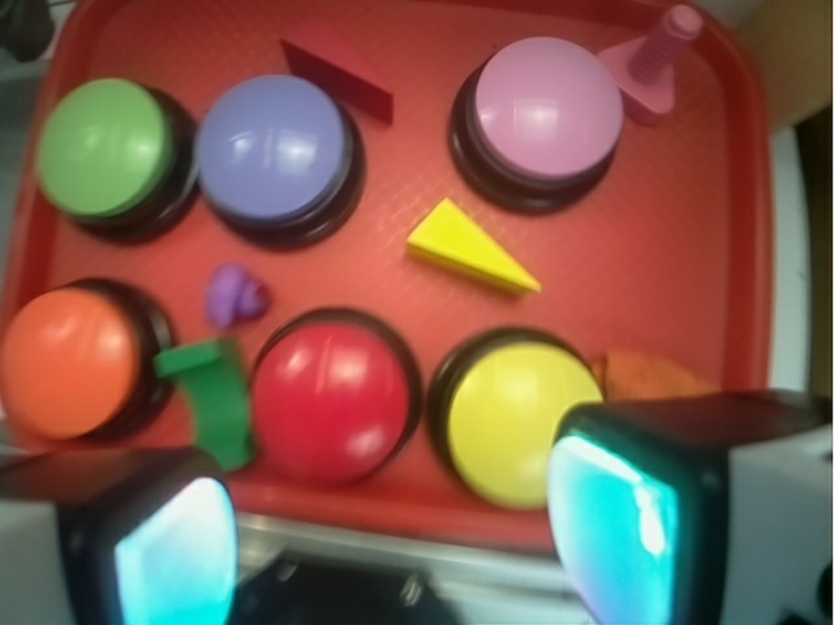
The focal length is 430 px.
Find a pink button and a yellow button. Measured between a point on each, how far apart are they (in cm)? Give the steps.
Pink button: pixel (547, 107), depth ≈ 19.6 cm
Yellow button: pixel (521, 423), depth ≈ 18.3 cm
Difference in the image plane ≈ 14.5 cm
Depth difference = 19.6 - 18.3 = 1.3 cm
Straight-line distance = sqrt(difference in the image plane^2 + depth difference^2) = sqrt(14.5^2 + 1.3^2) = 14.6 cm
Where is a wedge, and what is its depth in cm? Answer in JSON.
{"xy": [469, 248], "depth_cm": 19.8}
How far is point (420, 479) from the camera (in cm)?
21.5
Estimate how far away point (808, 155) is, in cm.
22.6
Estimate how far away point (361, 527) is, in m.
0.209
